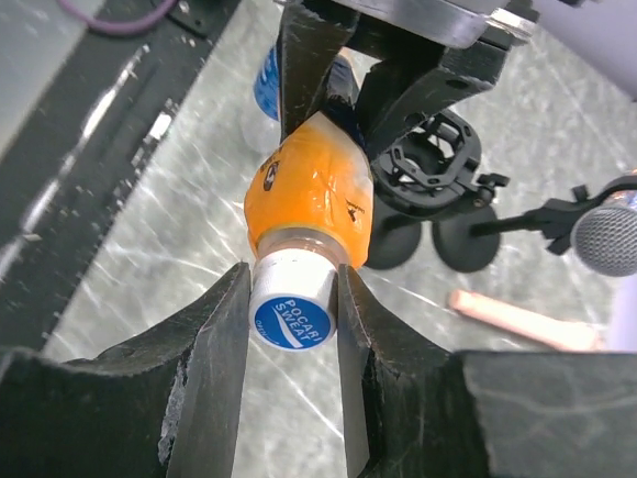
The distance from the blue label seen at (x=291, y=322) to the cap seen at (x=293, y=298) is 1.1 cm.
The estimated width of the blue label seen at (x=291, y=322) is 2.5 cm.
From the lens, the blue label seen at (x=291, y=322) is about 14.0 cm away.
